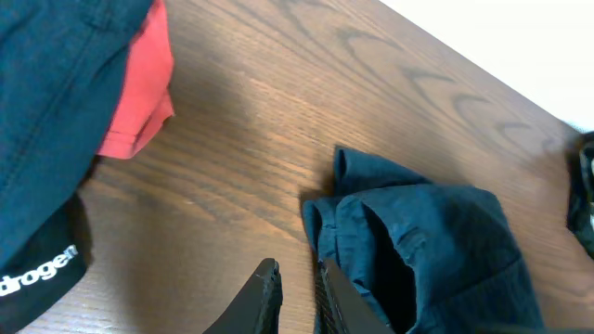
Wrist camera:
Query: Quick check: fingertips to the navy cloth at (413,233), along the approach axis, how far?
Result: about 134 mm
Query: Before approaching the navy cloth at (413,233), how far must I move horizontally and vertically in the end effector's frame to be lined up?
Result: right by 97 mm and down by 90 mm
